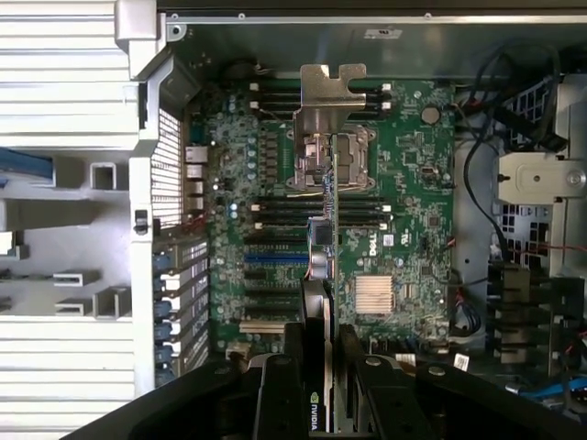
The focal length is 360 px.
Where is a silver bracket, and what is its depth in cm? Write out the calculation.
Pixel: (533, 178)
Edges: (542, 153), (542, 203)
Span in pixels = 203 - 153 = 50 px
Actual span ~ 4.7 cm
Distance from the camera = focal length * actual span / span in pixels = 360 * 4.7 / 50 = 33.8 cm
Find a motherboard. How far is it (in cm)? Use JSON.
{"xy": [394, 144], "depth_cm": 41.5}
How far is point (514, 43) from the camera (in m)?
0.309
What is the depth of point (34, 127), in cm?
44.2
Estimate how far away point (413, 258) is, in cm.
42.3
